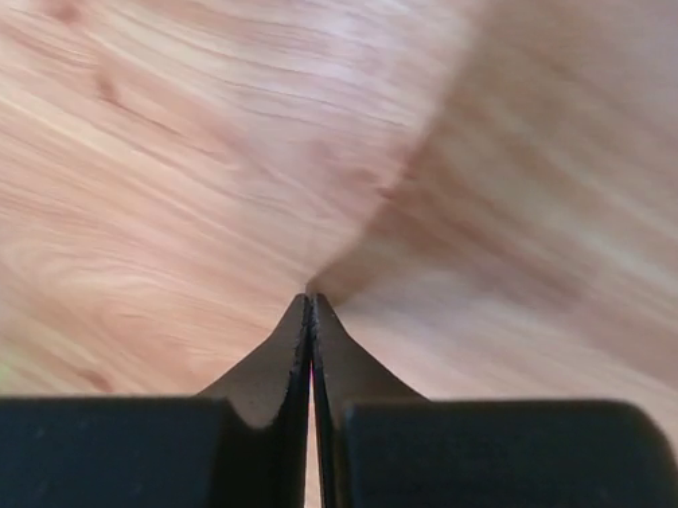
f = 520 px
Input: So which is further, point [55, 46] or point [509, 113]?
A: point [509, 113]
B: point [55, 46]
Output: B
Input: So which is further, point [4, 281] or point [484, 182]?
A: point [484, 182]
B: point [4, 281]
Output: B
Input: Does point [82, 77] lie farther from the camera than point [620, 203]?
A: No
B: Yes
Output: B
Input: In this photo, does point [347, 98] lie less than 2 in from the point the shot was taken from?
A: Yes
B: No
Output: B
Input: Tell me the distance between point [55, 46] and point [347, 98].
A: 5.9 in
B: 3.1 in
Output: B
